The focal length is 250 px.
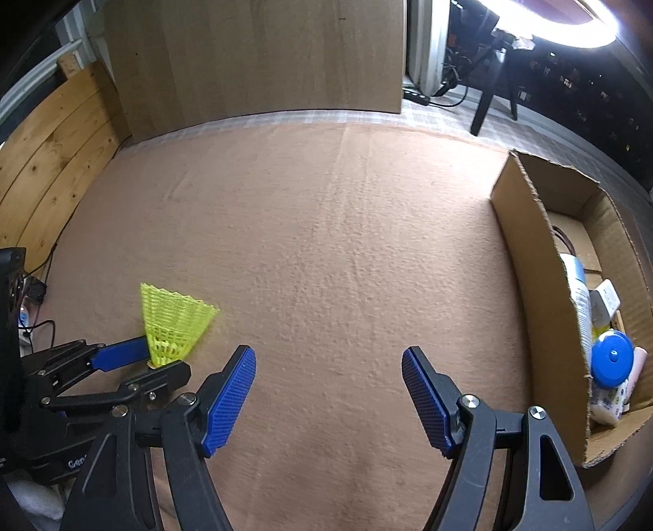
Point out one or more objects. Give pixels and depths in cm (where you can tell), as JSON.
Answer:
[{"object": "blue-lidded jar", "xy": [612, 361]}, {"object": "cardboard box", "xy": [530, 261], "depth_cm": 14.9}, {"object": "wooden panel", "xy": [261, 56]}, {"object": "shuttlecock", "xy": [174, 321], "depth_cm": 15.8}]

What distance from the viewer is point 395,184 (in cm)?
22.8

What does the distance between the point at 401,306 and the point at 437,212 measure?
10.0 centimetres

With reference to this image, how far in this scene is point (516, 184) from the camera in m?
0.156

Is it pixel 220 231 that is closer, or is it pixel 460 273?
pixel 460 273

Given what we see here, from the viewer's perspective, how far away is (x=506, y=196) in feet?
0.582

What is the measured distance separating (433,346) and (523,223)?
12.6 cm

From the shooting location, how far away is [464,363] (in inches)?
5.98

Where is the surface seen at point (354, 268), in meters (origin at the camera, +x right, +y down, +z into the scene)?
(0.021, -0.012, 0.191)

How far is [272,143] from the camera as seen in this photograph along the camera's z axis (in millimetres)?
278

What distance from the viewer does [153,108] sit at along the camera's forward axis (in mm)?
312

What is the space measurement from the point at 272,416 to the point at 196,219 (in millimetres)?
202

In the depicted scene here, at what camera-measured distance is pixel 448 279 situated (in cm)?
18.1

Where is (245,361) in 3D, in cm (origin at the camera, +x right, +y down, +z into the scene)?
(-3.6, 3.4, 10.4)

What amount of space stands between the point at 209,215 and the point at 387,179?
0.603 feet

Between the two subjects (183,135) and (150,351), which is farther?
(183,135)

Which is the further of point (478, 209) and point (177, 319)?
point (478, 209)

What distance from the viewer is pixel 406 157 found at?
9.70 inches
